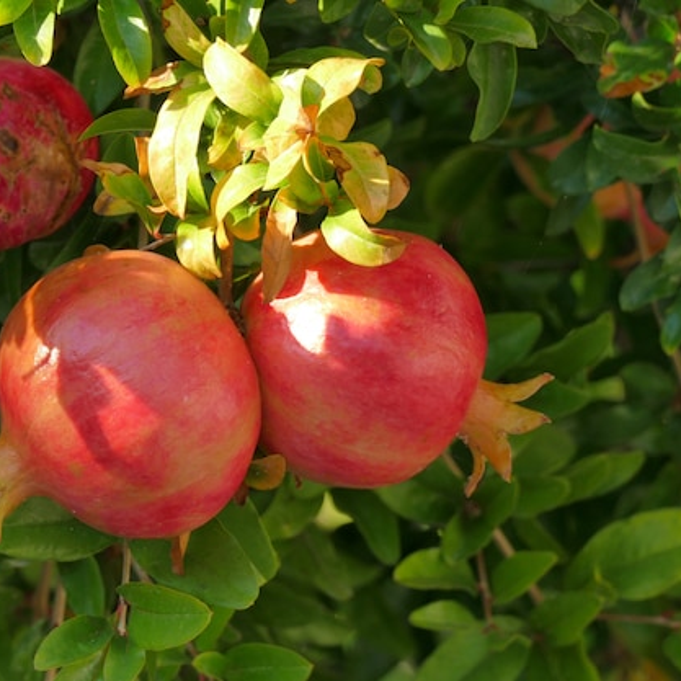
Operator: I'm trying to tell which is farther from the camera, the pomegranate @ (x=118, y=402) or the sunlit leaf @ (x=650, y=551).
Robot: sunlit leaf
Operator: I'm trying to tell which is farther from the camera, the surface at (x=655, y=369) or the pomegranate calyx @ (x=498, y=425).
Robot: surface at (x=655, y=369)
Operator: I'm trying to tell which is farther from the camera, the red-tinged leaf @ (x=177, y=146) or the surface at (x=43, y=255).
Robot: surface at (x=43, y=255)
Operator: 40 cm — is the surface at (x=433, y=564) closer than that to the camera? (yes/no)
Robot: no
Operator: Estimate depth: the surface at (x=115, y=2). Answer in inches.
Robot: 25.9
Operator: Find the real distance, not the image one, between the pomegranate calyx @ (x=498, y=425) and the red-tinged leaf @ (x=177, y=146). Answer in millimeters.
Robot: 138
